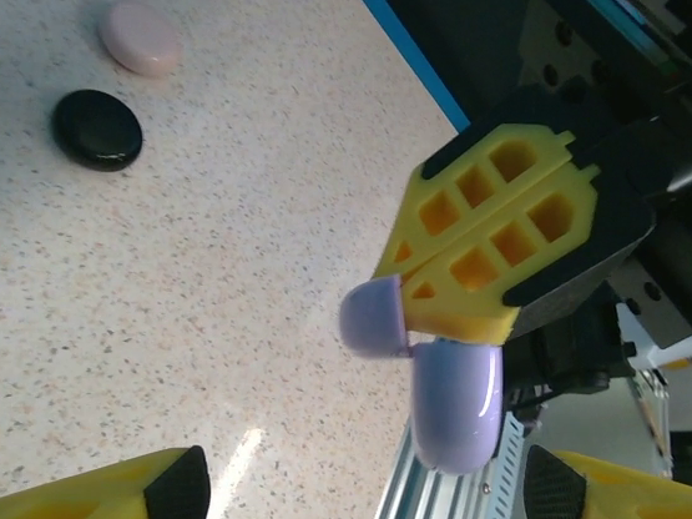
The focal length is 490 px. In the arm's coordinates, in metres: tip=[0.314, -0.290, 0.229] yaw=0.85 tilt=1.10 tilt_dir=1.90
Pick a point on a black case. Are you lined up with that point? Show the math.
Black case: pixel (97, 127)
Where the gripper would land if it went straight down: (67, 490)
Error right in the image ≈ -0.033 m (measured parallel to the ground, though from here the point appears right of the landing spot)
Error up in the image ≈ 0.194 m
Image right, in the arm's axes = (cos(yaw), sin(yaw)) = (cos(0.85), sin(0.85)) = (0.660, 0.751)
Image up, in the arm's axes = (-sin(yaw), cos(yaw)) = (-0.751, 0.660)
Move = error right × image right + error up × image up = -0.033 × (0.660, 0.751) + 0.194 × (-0.751, 0.660) = (-0.167, 0.103) m
New position = tip + move = (0.314, -0.290) + (-0.167, 0.103) = (0.147, -0.187) m
Length of the move = √((-0.167)² + 0.103²) = 0.196 m
Lined up (within 0.02 m)? 0.196 ≥ 0.02, so no
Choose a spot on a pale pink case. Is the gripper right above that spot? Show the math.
Pale pink case: pixel (141, 35)
Where the gripper would land if it went straight down: (67, 490)
Error right in the image ≈ -0.025 m (measured parallel to the ground, though from here the point appears right of the landing spot)
Error up in the image ≈ 0.275 m
Image right, in the arm's axes = (cos(yaw), sin(yaw)) = (cos(0.85), sin(0.85)) = (0.660, 0.751)
Image up, in the arm's axes = (-sin(yaw), cos(yaw)) = (-0.751, 0.660)
Move = error right × image right + error up × image up = -0.025 × (0.660, 0.751) + 0.275 × (-0.751, 0.660) = (-0.223, 0.163) m
New position = tip + move = (0.314, -0.290) + (-0.223, 0.163) = (0.091, -0.127) m
Length of the move = √((-0.223)² + 0.163²) = 0.276 m
Lined up (within 0.02 m)? 0.276 ≥ 0.02, so no
